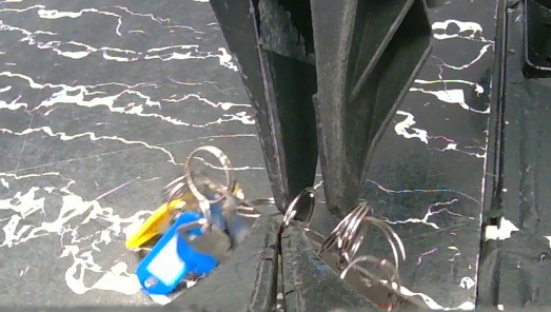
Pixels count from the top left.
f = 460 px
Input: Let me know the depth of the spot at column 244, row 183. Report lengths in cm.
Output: Measured from the camera, the spot at column 244, row 183 is 28.1 centimeters away.
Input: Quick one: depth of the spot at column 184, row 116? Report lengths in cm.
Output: The distance from the camera to the spot at column 184, row 116 is 33.0 centimeters.
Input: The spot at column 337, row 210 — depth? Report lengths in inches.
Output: The spot at column 337, row 210 lies at roughly 5.4 inches from the camera.
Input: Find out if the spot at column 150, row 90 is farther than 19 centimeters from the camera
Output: yes
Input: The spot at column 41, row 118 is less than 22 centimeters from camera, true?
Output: no
